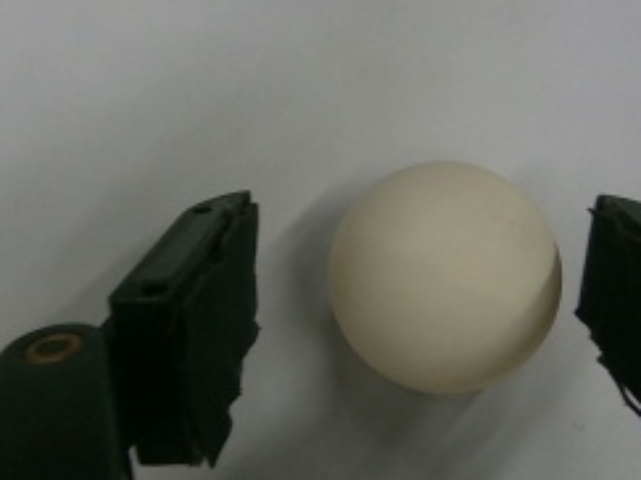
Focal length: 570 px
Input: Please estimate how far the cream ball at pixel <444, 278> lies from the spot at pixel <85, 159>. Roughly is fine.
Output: They're about 8cm apart.
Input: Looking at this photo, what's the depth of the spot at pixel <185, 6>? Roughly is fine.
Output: Looks like 14cm.
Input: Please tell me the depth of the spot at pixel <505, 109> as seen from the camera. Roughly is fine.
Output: It's 13cm away.
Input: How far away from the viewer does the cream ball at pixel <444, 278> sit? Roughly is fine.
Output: It's about 8cm away.
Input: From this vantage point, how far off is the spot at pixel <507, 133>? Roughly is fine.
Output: Looks like 13cm.
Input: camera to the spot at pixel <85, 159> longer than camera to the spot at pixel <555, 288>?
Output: yes
